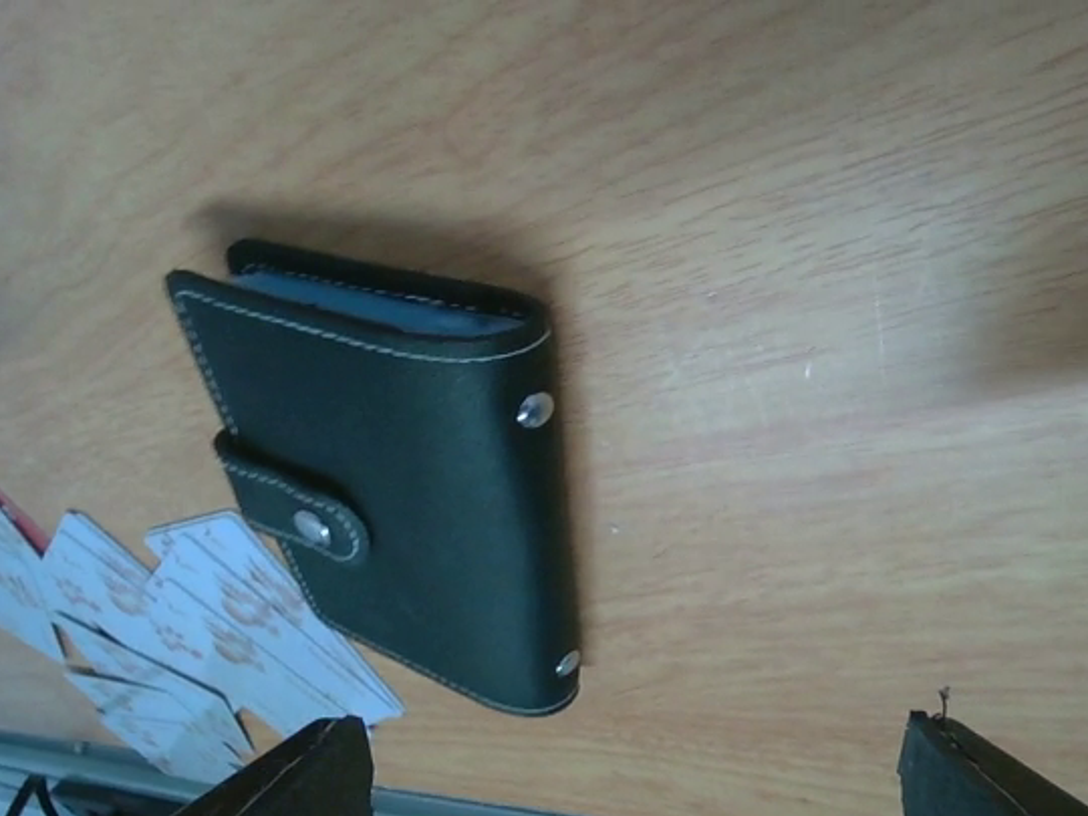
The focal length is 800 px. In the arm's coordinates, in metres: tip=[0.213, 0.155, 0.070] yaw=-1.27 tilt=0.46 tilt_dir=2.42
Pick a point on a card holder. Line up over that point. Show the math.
Card holder: at (387, 442)
Where the gripper would land: (775, 467)
Error right in the picture: about -0.068 m
Error up in the picture: about -0.001 m
Picture right, in the arm's axes = (cos(yaw), sin(yaw)) = (cos(-1.27), sin(-1.27)) = (0.296, -0.955)
Picture up, in the arm's axes = (-sin(yaw), cos(yaw)) = (0.955, 0.296)
Move = error right * picture right + error up * picture up = -0.068 * (0.296, -0.955) + (-0.001) * (0.955, 0.296) = (-0.021, 0.065) m
Target = tip + move = (0.213, 0.155) + (-0.021, 0.065) = (0.192, 0.220) m
Distance to move = sqrt((-0.021)^2 + 0.065^2) = 0.068 m
Already lined up (within 0.02 m)? 0.068 >= 0.02, so no
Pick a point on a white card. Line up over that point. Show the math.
White card: at (21, 609)
Where the gripper would land: (775, 467)
Error right in the picture: about -0.308 m
Error up in the picture: about -0.167 m
Picture right, in the arm's axes = (cos(yaw), sin(yaw)) = (cos(-1.27), sin(-1.27)) = (0.296, -0.955)
Picture up, in the arm's axes = (-sin(yaw), cos(yaw)) = (0.955, 0.296)
Move = error right * picture right + error up * picture up = -0.308 * (0.296, -0.955) + (-0.167) * (0.955, 0.296) = (-0.251, 0.245) m
Target = tip + move = (0.213, 0.155) + (-0.251, 0.245) = (-0.038, 0.400) m
Distance to move = sqrt((-0.251)^2 + 0.245^2) = 0.351 m
Already lined up (within 0.02 m)? 0.351 >= 0.02, so no
